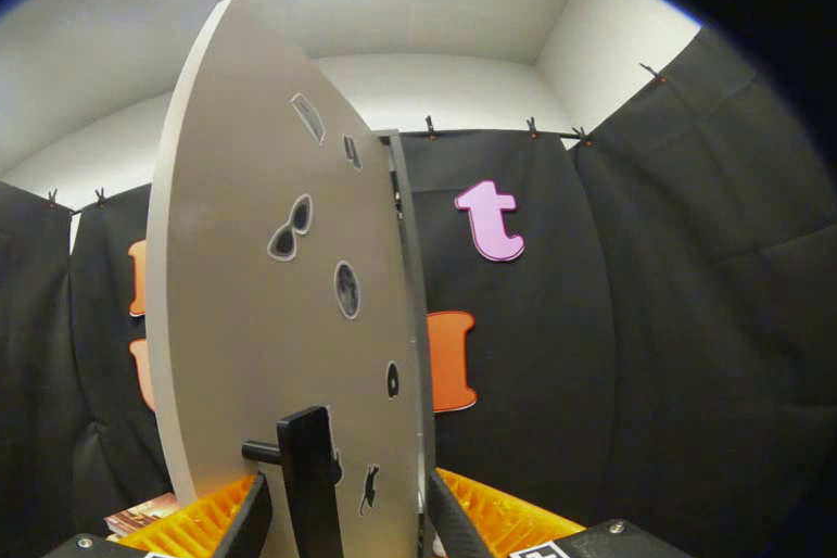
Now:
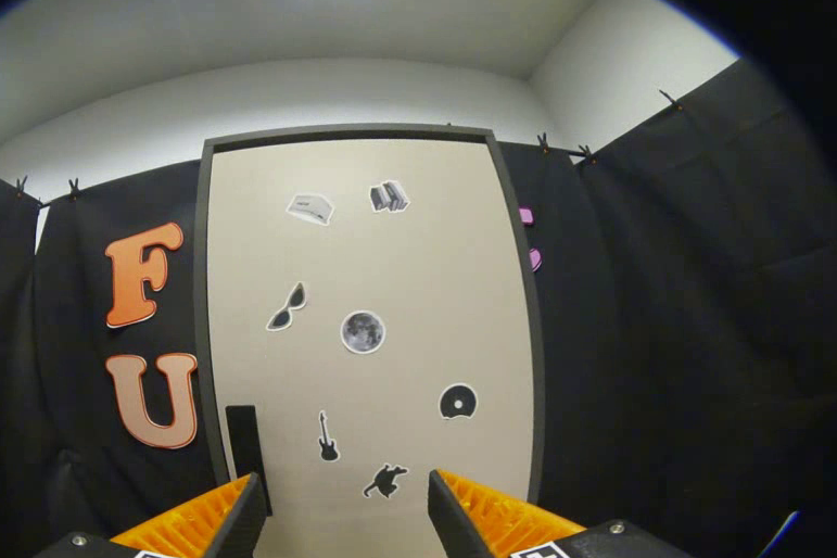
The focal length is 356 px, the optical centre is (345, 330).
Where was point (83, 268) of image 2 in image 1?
[110, 266]
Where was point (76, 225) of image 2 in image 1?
[104, 229]
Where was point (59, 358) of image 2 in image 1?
[88, 353]
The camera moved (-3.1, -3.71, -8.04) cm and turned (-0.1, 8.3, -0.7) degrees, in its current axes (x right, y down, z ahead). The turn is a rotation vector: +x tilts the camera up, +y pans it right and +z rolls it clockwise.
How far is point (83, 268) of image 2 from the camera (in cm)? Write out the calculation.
Match in image 1: (110, 266)
Lens distortion: too large to triangulate
Depth: about 98.8 cm
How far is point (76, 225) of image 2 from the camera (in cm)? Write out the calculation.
Match in image 1: (104, 229)
Lens distortion: too large to triangulate
Depth: about 99.9 cm
